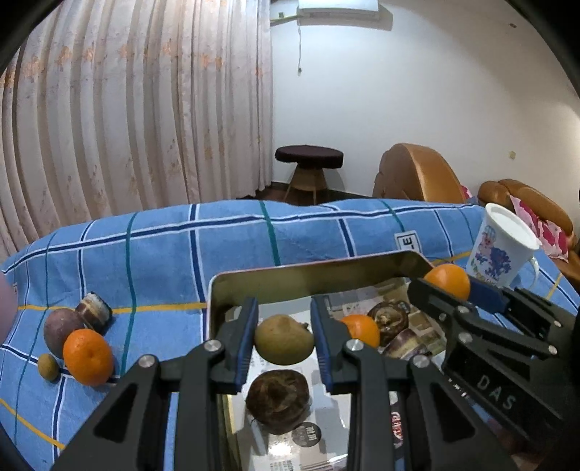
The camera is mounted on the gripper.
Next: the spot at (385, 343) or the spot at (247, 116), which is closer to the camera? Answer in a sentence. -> In this photo, of the spot at (385, 343) and the spot at (247, 116), the one closer to the camera is the spot at (385, 343).
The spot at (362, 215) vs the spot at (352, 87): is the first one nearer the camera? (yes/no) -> Yes
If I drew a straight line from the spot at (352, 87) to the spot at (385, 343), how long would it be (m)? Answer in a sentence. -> distance from the spot at (352, 87) to the spot at (385, 343) is roughly 2.36m
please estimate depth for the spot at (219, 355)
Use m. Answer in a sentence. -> The distance between the lens and the spot at (219, 355) is 0.07m.
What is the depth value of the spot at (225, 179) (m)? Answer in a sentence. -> By my estimate, the spot at (225, 179) is 1.66m from the camera.
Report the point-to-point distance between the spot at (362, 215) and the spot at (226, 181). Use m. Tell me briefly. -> Straight-line distance, the spot at (362, 215) to the spot at (226, 181): 1.60m.
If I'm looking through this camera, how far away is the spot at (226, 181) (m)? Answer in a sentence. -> By my estimate, the spot at (226, 181) is 1.66m from the camera.
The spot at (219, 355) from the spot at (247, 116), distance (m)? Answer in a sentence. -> The actual distance between the spot at (219, 355) and the spot at (247, 116) is close to 1.98m.
